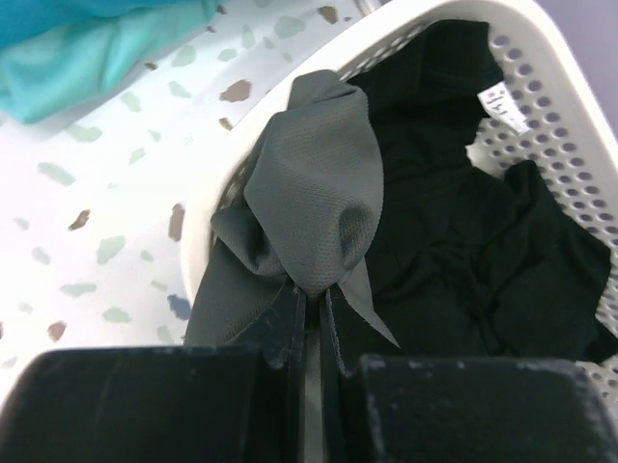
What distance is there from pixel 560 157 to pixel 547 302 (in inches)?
3.90

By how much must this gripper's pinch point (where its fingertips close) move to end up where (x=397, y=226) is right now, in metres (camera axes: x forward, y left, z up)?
(0.079, -0.050, 0.025)

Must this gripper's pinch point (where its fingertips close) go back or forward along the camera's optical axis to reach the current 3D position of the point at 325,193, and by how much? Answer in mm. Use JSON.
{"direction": "back", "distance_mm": 28}

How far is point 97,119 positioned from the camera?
21.4 cm

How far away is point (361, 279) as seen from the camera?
144 millimetres

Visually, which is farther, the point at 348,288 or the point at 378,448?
the point at 348,288

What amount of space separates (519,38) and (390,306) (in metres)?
0.164

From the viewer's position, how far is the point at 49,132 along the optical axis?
20.8 centimetres

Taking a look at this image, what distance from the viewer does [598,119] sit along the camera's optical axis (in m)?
0.216

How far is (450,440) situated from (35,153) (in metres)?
0.250

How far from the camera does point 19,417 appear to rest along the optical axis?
0.030m

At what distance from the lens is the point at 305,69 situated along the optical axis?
6.35 inches

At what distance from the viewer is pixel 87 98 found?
199mm

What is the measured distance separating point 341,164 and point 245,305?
5.8 centimetres

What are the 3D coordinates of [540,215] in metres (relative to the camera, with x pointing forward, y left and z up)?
(0.254, -0.150, 0.015)

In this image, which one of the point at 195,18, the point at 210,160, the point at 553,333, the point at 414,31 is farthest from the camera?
the point at 553,333

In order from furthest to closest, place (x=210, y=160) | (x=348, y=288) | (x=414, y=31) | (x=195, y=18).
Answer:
(x=195, y=18) → (x=414, y=31) → (x=210, y=160) → (x=348, y=288)

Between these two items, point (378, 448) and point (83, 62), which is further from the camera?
point (83, 62)

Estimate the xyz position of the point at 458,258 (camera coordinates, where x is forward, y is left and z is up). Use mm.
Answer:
(253, -94, -14)

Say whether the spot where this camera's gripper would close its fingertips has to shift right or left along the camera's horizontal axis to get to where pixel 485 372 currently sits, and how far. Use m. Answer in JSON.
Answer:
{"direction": "right", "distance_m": 0.016}

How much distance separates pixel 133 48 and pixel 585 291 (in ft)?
1.087

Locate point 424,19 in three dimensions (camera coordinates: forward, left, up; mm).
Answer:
(180, -51, 104)

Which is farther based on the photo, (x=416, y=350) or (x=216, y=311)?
(x=416, y=350)

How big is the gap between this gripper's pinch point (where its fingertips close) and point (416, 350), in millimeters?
99

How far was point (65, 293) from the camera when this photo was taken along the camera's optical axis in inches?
8.53

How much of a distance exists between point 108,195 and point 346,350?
197 mm

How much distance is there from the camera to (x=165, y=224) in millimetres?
231
